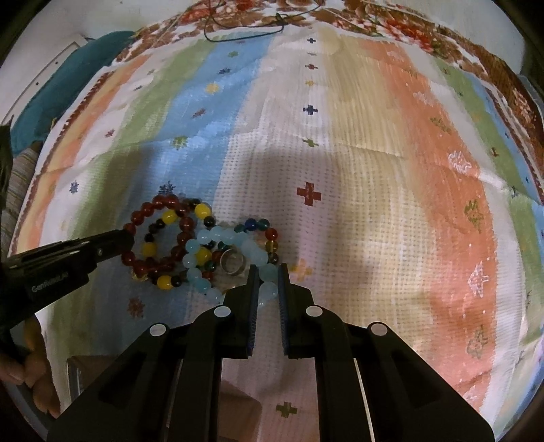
depth order the spot at pixel <117, 321> vs the spot at pixel <361, 55> - farther: The spot at pixel <361, 55>.
camera depth of the spot at pixel <413, 156>: 171mm.
depth reading for the spot at pixel <352, 232>: 150mm.
true distance the spot at pixel <327, 291> to the spot at pixel <117, 321>: 190mm.
